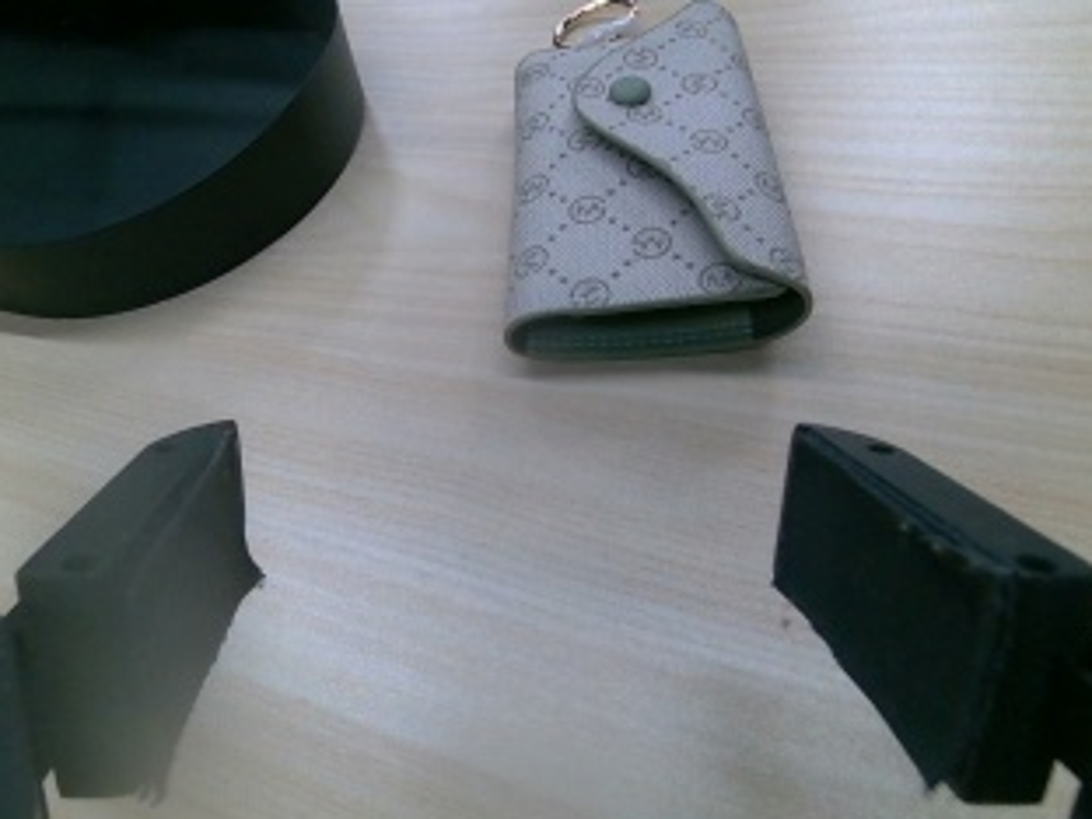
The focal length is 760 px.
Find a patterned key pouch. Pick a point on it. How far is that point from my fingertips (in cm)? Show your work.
Where the fingertips would meet: at (503, 463), depth ≈ 11.2 cm
Patterned key pouch: at (659, 187), depth ≈ 17.5 cm
Ahead = object depth - fingertip depth = 17.5 - 11.2 = 6.3 cm
Right of the fingertips ≈ 4.1 cm
Down from the fingertips ≈ -6.0 cm
Total distance = √(ahead² + right² + down²) = √(6.3² + 4.1² + (-6.0)²) = 9.6 cm
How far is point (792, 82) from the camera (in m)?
0.221
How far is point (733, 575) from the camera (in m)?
0.145
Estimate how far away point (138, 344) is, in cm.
21.2
